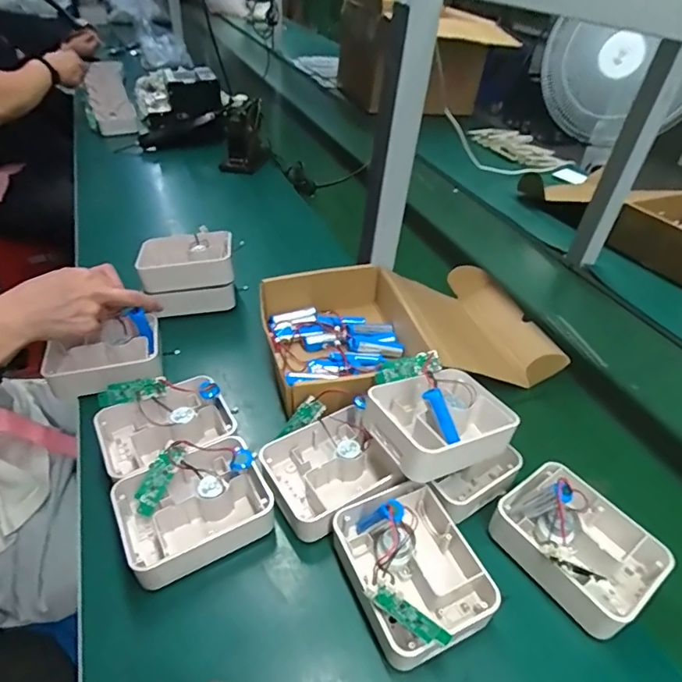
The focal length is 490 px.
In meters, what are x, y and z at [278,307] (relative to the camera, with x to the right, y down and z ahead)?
(-0.088, -0.046, 0.681)

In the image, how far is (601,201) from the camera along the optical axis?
82.5cm

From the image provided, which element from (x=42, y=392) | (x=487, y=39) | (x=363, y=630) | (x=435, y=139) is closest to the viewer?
(x=363, y=630)

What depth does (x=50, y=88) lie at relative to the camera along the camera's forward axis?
114.4cm

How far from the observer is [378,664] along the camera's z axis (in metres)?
0.39

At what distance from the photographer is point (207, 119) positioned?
3.829ft

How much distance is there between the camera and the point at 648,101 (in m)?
0.72

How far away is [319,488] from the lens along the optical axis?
493mm

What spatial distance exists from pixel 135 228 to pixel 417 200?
2.248ft

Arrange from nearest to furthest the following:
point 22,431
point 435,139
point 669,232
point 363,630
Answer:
point 363,630 < point 22,431 < point 669,232 < point 435,139

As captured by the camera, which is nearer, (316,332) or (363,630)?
(363,630)

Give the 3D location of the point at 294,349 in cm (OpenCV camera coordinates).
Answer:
(-6.2, 1.1, 65.4)

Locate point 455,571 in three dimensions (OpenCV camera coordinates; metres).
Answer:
(0.103, 0.207, 0.437)

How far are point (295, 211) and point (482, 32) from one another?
80.4cm

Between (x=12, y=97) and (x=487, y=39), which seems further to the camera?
(x=487, y=39)

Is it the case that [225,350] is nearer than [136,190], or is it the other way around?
[225,350]

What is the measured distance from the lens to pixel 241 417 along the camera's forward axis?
22.57 inches

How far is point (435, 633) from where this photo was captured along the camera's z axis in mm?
363

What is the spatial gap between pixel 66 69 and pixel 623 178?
1223 millimetres

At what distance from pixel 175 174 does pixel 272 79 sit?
1135 mm

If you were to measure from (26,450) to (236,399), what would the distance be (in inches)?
12.33

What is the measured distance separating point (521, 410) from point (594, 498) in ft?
0.47

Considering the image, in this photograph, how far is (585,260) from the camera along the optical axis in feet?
2.90
